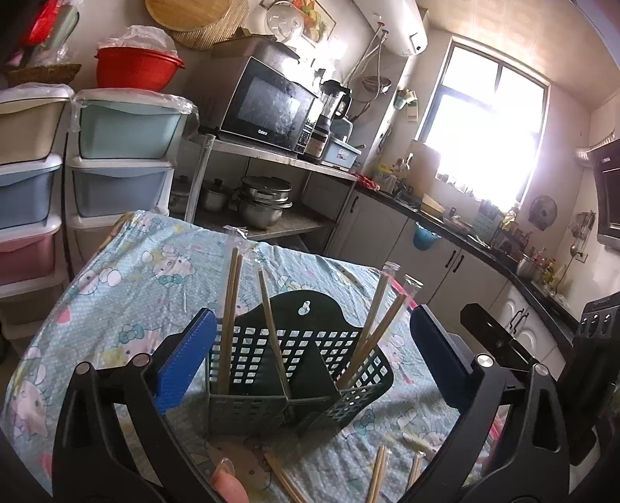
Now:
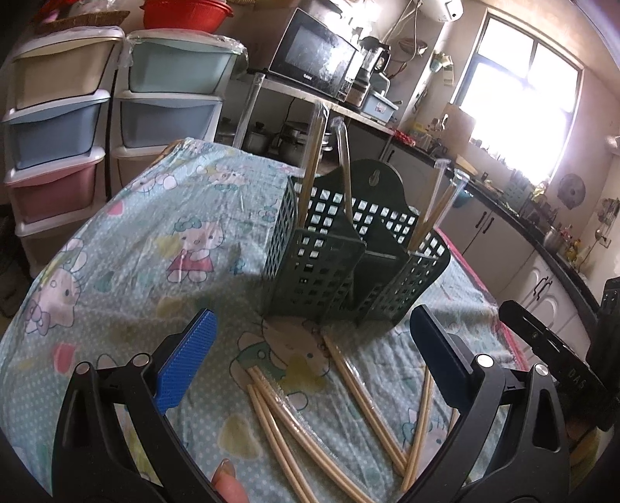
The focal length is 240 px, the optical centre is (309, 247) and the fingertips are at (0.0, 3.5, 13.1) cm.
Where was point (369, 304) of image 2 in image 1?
[310, 421]
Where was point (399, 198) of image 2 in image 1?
[336, 319]
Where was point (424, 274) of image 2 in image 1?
[364, 395]
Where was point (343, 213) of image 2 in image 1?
[271, 351]
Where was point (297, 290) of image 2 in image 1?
[231, 423]
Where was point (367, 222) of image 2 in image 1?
[301, 347]
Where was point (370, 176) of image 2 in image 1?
[299, 307]
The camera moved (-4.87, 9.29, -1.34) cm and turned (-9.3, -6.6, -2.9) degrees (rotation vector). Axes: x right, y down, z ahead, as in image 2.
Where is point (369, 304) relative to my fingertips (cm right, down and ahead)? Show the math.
Match in image 1: (310, 421)
Lens distortion: too large to triangulate
Depth by eye ~ 24.8 cm
Right of the camera ~ 6.5 cm
Down from the camera ~ 6.2 cm
Offset = (right, down, depth) - fingertips = (6.5, 6.2, 24.8) - (0.0, 3.5, 13.1) = (6.5, 2.7, 11.7) cm
Is that point where the fingertips would close? no
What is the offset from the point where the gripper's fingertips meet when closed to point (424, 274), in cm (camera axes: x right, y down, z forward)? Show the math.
Match in image 1: (364, 395)
Lens distortion: too large to triangulate
Depth by eye ~ 23.3 cm
Right of the camera ~ 12.2 cm
Down from the camera ~ 2.9 cm
Offset = (right, down, depth) - fingertips = (12.2, 2.9, 23.3) - (0.0, 3.5, 13.1) = (12.2, -0.6, 10.2) cm
Is that point where the fingertips would close? no
